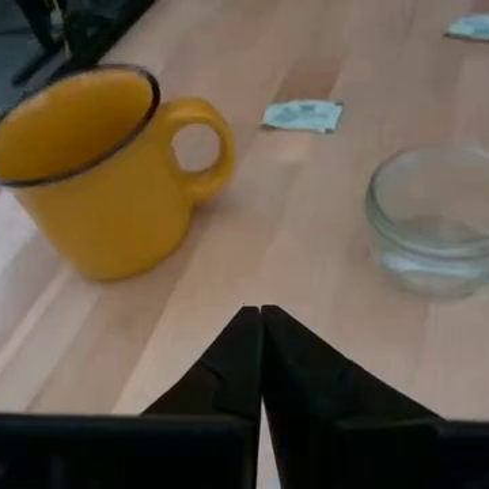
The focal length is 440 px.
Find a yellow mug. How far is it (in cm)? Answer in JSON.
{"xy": [79, 151], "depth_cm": 30.6}
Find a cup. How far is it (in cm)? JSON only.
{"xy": [450, 198], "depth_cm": 23.8}
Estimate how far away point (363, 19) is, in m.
0.442
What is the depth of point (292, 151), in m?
0.339
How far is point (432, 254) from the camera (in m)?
0.202
